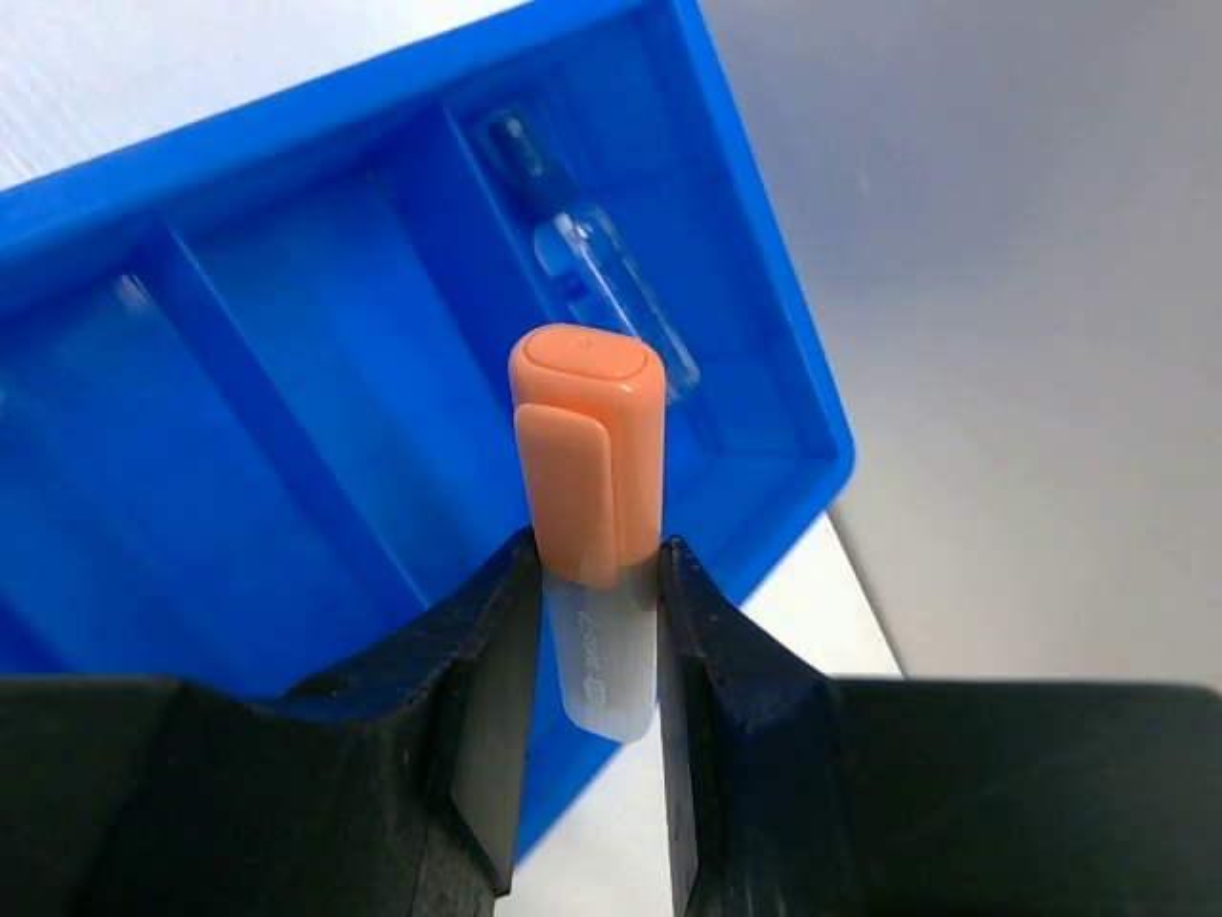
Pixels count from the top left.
For a 1 centimeter opening, is the orange highlighter narrow enough? no
Identify whichever of the orange highlighter and the blue tray lies farther from the camera. Answer in a sentence. For the orange highlighter versus the blue tray, the deeper object is the blue tray.
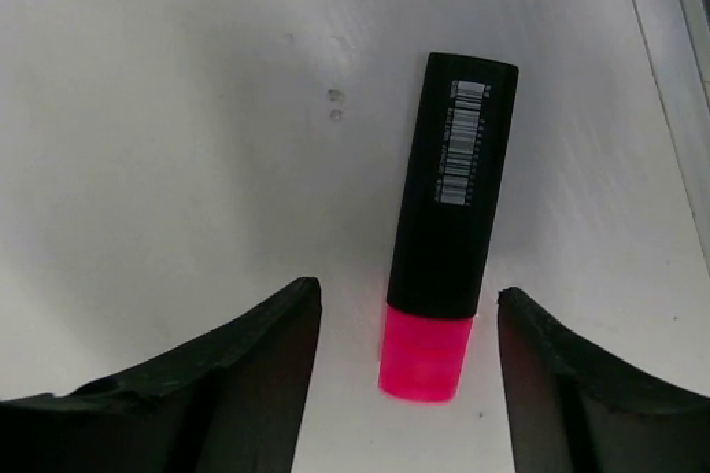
For a 5 centimeters opening, is the pink highlighter narrow enough? yes
